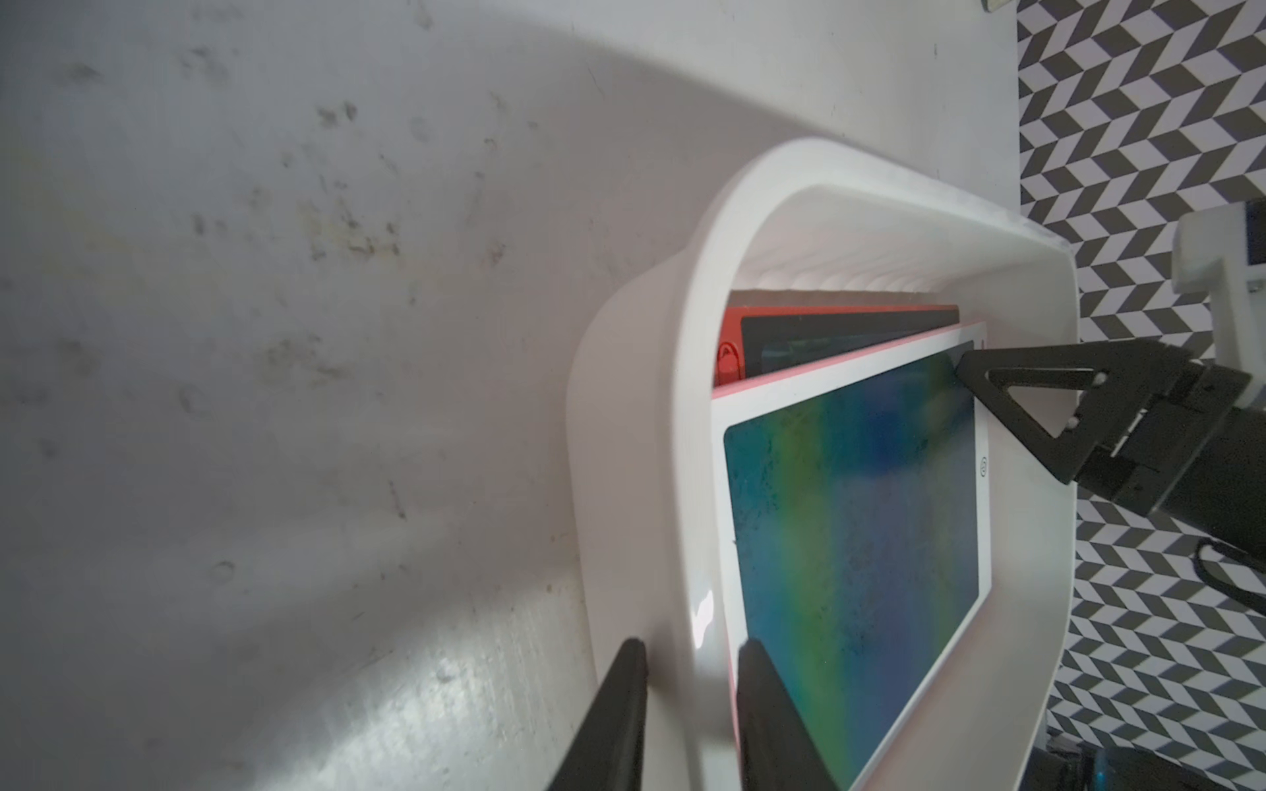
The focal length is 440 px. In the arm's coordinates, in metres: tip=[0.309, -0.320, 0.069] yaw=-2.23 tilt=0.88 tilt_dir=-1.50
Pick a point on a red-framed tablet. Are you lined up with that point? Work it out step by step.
Red-framed tablet: at (843, 328)
Spot straight below the gripper: (554, 609)
Error right in the picture ≈ 0.100 m
Error up in the picture ≈ 0.086 m
Picture right, in the arm's axes = (cos(yaw), sin(yaw)) = (cos(-2.23), sin(-2.23)) = (-0.612, -0.790)
Picture up, in the arm's axes = (-sin(yaw), cos(yaw)) = (0.790, -0.612)
Move = error right × picture right + error up × picture up = 0.100 × (-0.612, -0.790) + 0.086 × (0.790, -0.612) = (0.007, -0.132) m
Goal = tip + move = (0.309, -0.320) + (0.007, -0.132) = (0.316, -0.452) m
Length of the move = √(0.007² + (-0.132)²) = 0.132 m
Lined up (within 0.02 m)? 0.132 ≥ 0.02, so no
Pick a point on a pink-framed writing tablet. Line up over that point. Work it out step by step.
Pink-framed writing tablet: at (849, 520)
Spot straight below the gripper: (554, 609)
Error right in the picture ≈ 0.102 m
Error up in the picture ≈ 0.017 m
Picture right, in the arm's axes = (cos(yaw), sin(yaw)) = (cos(-2.23), sin(-2.23)) = (-0.612, -0.790)
Picture up, in the arm's axes = (-sin(yaw), cos(yaw)) = (0.790, -0.612)
Move = error right × picture right + error up × picture up = 0.102 × (-0.612, -0.790) + 0.017 × (0.790, -0.612) = (-0.049, -0.091) m
Goal = tip + move = (0.309, -0.320) + (-0.049, -0.091) = (0.260, -0.411) m
Length of the move = √((-0.049)² + (-0.091)²) = 0.103 m
Lined up to begin with (within 0.02 m)? 0.103 ≥ 0.02, so no
